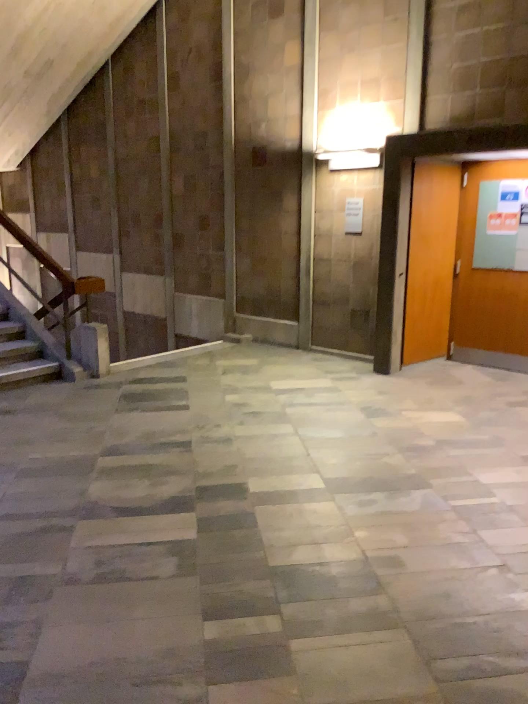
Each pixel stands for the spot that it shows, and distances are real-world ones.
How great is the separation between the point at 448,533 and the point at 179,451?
1.81m

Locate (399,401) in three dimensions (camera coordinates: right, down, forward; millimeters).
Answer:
(1128, 475, 4848)

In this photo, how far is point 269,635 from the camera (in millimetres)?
2156

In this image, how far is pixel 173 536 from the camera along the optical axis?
284 cm

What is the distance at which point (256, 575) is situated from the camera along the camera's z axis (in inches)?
99.5

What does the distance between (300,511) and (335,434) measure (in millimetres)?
1150

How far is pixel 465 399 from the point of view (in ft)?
16.2

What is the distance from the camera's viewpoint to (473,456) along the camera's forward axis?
3787 mm

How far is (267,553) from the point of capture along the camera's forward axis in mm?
2695

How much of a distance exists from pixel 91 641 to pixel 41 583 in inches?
18.2

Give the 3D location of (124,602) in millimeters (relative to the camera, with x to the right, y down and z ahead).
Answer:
(-558, 1034, 2342)

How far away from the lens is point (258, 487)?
3.38 meters

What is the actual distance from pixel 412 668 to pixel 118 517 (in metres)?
1.63

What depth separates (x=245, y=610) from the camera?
2.30m

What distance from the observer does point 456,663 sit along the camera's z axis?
2031 mm

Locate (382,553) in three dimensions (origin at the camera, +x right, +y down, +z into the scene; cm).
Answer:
(55, 96, 269)

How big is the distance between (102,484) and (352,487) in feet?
4.75
